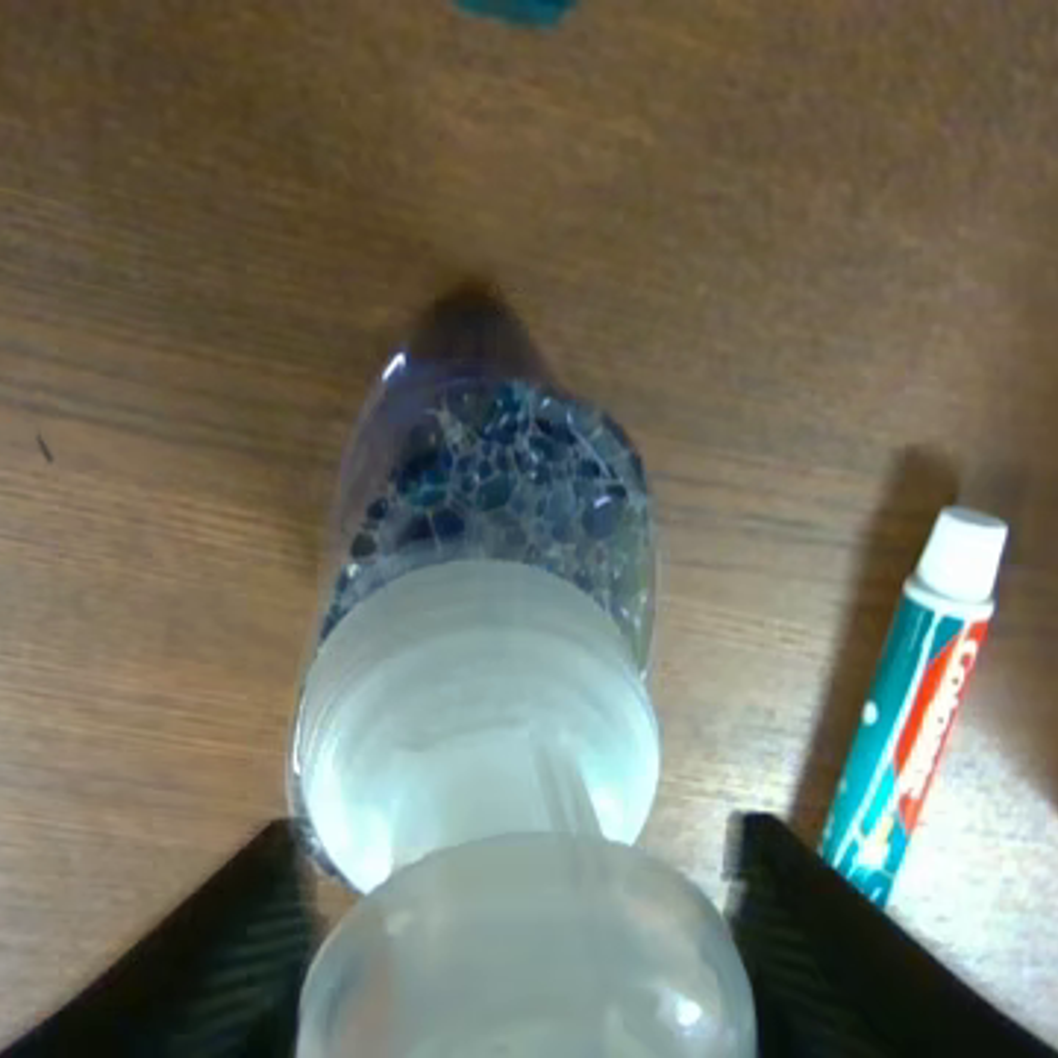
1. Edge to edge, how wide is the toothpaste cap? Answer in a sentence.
The breadth of the toothpaste cap is about 0.017 metres.
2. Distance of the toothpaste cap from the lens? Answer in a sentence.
The toothpaste cap appears at a camera distance of 0.233 metres.
